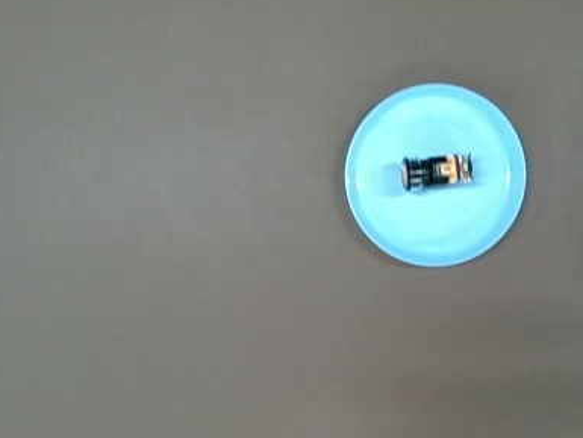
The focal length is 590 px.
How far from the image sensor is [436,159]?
583 mm

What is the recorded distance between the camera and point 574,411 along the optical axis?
587 mm

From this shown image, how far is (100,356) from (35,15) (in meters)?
0.371

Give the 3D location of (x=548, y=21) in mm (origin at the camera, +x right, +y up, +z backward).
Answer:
(268, 205, -598)

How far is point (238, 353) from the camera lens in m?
0.638

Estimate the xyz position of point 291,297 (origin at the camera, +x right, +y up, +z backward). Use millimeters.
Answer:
(1, -85, -631)

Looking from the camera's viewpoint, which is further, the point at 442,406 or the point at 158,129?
the point at 158,129

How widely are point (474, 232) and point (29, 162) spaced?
0.482 metres

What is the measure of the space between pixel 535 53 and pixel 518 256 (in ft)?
0.698

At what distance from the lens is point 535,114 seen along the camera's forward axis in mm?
599

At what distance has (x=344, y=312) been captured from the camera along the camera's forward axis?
24.52 inches

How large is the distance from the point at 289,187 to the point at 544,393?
0.351 metres

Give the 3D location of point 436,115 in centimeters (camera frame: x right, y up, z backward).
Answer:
(15.1, 10.6, -60.4)

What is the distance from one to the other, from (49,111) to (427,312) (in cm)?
45.9

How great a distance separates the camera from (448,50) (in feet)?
2.008

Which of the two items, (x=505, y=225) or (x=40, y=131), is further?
(x=40, y=131)

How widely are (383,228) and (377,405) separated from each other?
19.2 centimetres

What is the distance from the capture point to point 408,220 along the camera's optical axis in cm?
61.0

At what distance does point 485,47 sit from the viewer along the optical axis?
23.89 inches

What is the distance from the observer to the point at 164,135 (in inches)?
25.65
